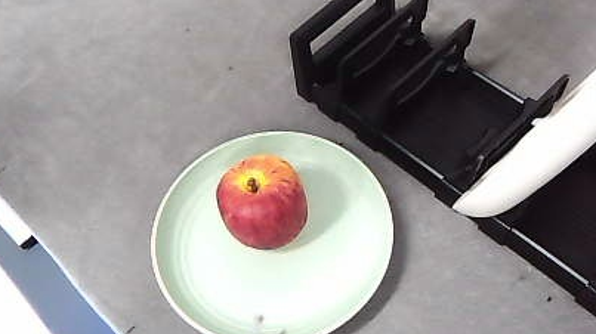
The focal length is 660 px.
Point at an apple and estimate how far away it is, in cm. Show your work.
Position in the image: (262, 198)
Edge pixels: (248, 159), (277, 247)
Span in the image = sqrt((277 - 248)^2 + (247 - 159)^2) = 93 px
Physical span ≈ 7.4 cm
Depth = focal length * physical span / span in the image = 660 * 7.4 / 93 = 52.5 cm
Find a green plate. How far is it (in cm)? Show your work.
Position in the image: (308, 284)
Edge pixels: (153, 239), (392, 239)
Span in the image = 392 - 153 = 239 px
Physical span ≈ 20.0 cm
Depth = focal length * physical span / span in the image = 660 * 20.0 / 239 = 55.2 cm
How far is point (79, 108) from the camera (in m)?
0.672
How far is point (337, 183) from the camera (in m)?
0.579
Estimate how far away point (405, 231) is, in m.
0.557
